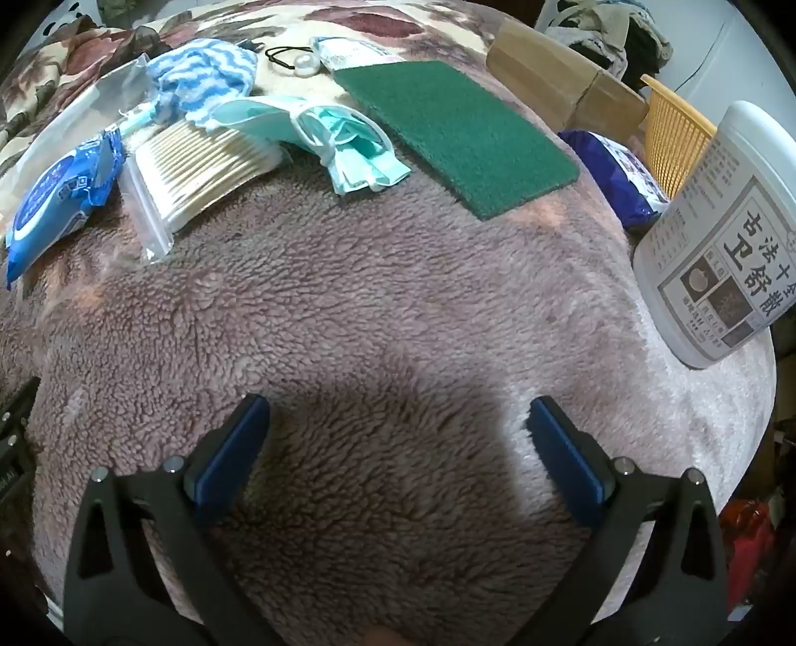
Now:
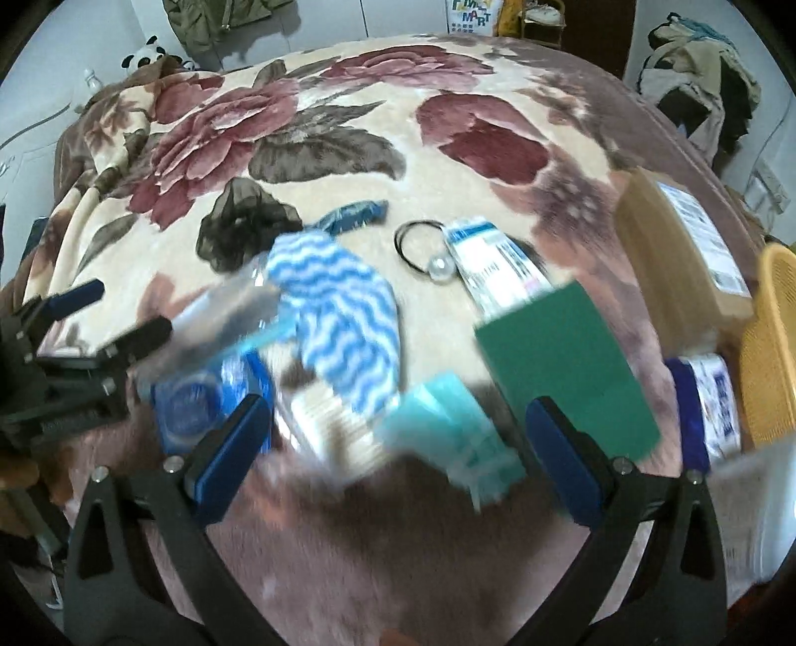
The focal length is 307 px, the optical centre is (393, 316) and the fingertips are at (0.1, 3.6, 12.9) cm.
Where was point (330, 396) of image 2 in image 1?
[180, 127]
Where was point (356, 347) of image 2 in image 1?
[211, 76]
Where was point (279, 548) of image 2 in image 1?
[90, 346]
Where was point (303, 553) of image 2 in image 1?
[112, 344]
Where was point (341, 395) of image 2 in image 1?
[189, 115]
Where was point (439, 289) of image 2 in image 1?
[303, 80]
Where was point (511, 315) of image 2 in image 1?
[370, 66]
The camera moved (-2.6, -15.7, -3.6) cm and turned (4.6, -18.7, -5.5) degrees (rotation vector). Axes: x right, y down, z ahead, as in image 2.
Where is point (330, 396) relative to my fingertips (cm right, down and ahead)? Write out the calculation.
Match in image 1: (180, 127)
Lens distortion: too large to triangulate
Depth by eye ~ 19.8 cm
Right of the camera ~ -4.2 cm
Down from the camera ~ 5.3 cm
Offset = (right, down, depth) - fingertips = (-4.2, 5.3, 19.8) - (0.1, 3.6, 12.9) = (-4.3, 1.7, 6.9) cm
Between the fingers? no
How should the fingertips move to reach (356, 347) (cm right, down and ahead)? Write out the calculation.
Match in image 1: (211, 76)
Lens distortion: too large to triangulate
Depth by eye ~ 18.7 cm
Right of the camera = (x - centre x) * depth / focal length = (356 - 393) * 18.7 / 307 = -2.3 cm
Down from the camera = (y - centre y) * depth / focal length = (347 - 316) * 18.7 / 307 = 1.9 cm
Offset = (right, down, depth) - fingertips = (-2.3, 1.9, 18.7) - (0.1, 3.6, 12.9) = (-2.4, -1.7, 5.8) cm
Between the fingers? no
